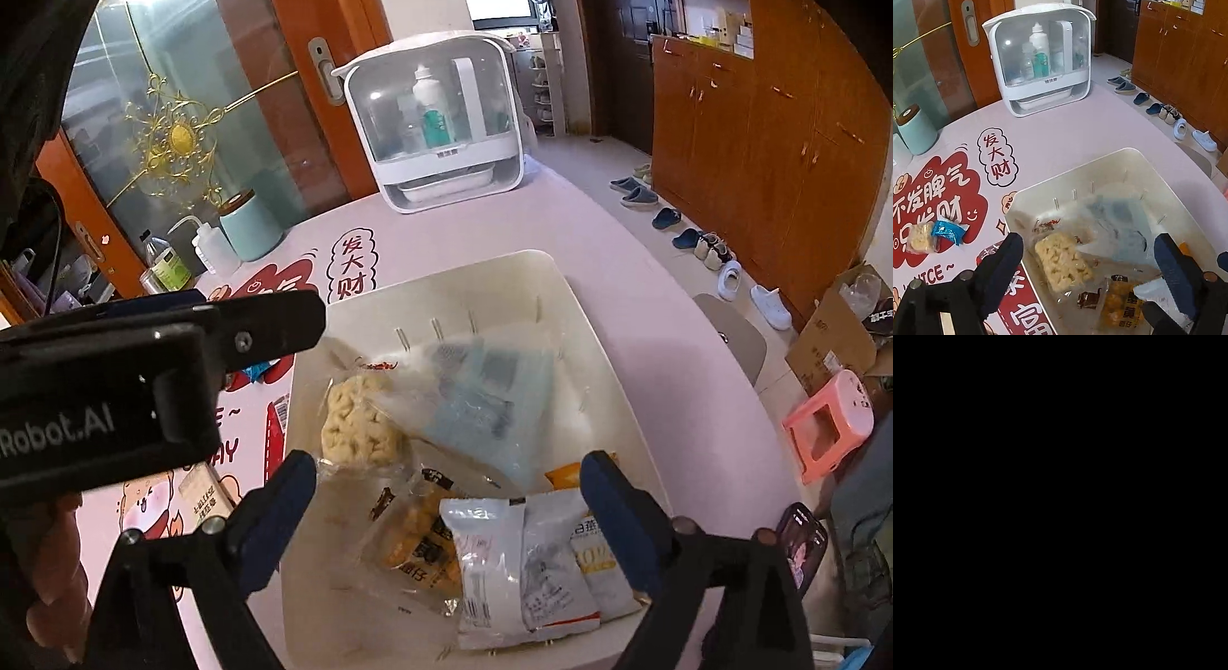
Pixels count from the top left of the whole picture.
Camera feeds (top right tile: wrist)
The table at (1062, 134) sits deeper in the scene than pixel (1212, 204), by 0.166m.
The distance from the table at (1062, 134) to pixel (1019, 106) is 0.154m.
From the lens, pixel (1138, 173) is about 0.335m away.
